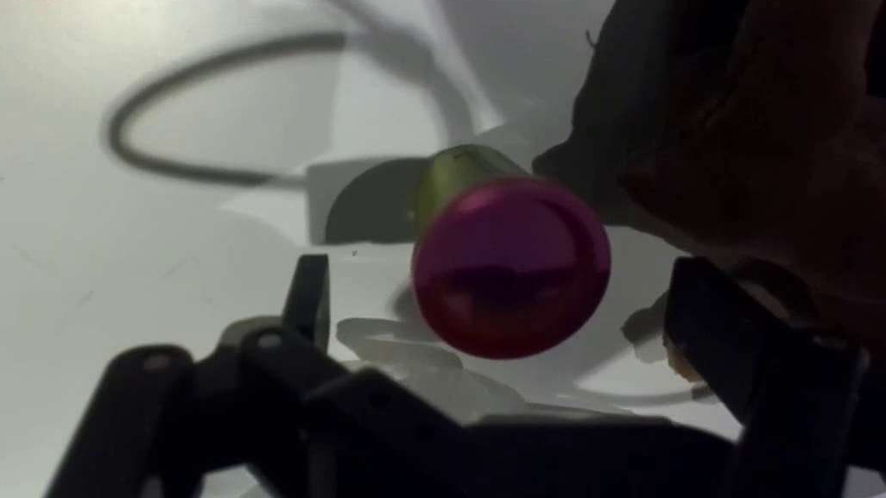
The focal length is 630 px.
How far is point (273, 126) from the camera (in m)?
0.199
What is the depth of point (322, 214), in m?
0.211
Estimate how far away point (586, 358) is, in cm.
24.1
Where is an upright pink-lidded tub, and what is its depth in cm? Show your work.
Pixel: (513, 274)
Edges: (453, 348), (542, 178)
Size in pixels = √((542 − 453)² + (348 − 178)²) = 192 px
True size ≈ 5.1 cm
Distance from the camera = focal length × true size / size in pixels = 630 × 5.1 / 192 = 16.7 cm
